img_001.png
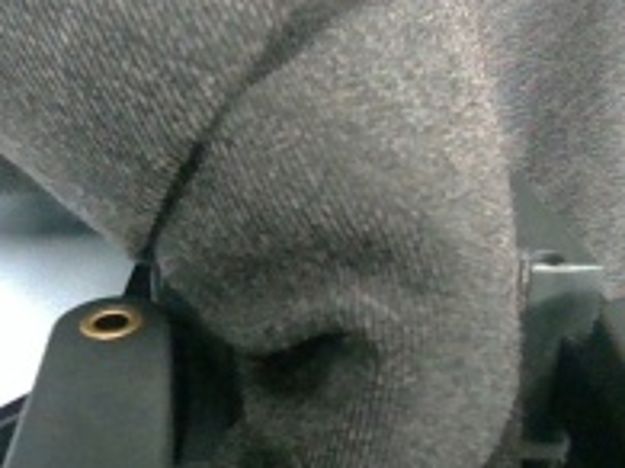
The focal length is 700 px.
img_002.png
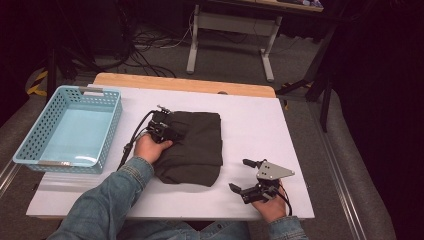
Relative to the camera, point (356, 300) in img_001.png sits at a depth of 65 mm.
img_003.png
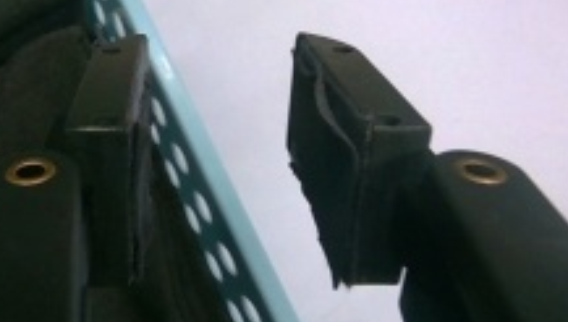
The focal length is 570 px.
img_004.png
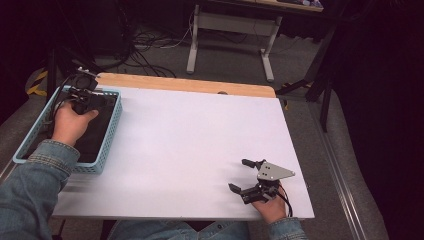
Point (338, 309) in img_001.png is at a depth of 65 mm.
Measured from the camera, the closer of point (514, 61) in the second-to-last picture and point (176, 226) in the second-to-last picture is point (176, 226) in the second-to-last picture.
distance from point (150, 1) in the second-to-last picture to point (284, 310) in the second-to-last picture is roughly 159 mm
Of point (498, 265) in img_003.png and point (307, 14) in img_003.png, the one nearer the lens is point (498, 265) in img_003.png.
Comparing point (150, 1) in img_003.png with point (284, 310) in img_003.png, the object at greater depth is point (150, 1) in img_003.png.
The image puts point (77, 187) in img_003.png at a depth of 71 mm.
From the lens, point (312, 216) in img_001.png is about 63 mm away.
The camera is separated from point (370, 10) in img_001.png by 64 mm.
